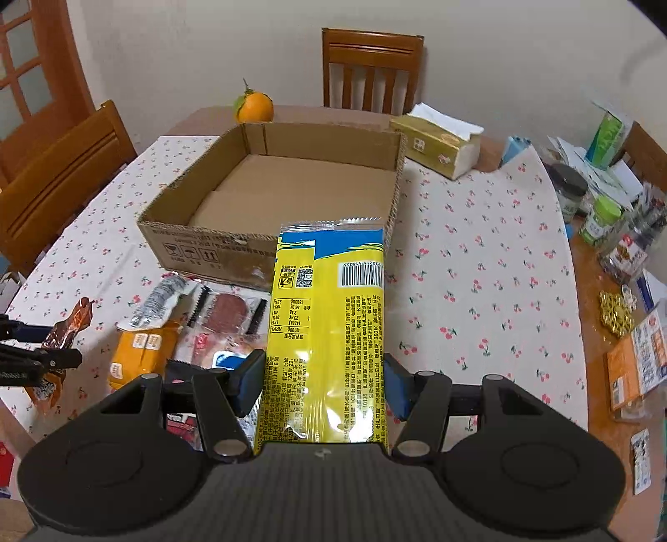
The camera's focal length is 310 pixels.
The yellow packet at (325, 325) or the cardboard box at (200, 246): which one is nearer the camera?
The yellow packet is closer.
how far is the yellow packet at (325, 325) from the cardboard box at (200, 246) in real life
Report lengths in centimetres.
Close to 18.8 cm.
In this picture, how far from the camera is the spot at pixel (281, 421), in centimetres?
12.2 cm from the camera.
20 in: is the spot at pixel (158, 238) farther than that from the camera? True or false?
False.
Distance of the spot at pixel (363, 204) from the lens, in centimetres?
It's 37.8 cm away.
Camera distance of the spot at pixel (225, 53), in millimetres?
1051 mm.
